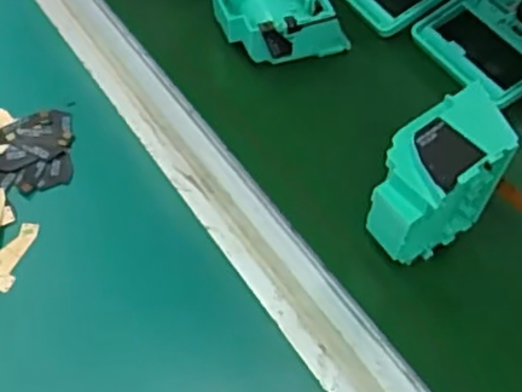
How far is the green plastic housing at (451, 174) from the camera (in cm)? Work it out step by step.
Edge pixels: (367, 230), (507, 121)
True size ≈ 9.1 cm
Size in the image = √((507 - 367)² + (230 - 121)²) = 177 px
Focal length ≈ 720 px
Distance from the camera = focal length · true size / size in the image = 720 · 9.1 / 177 = 37.0 cm
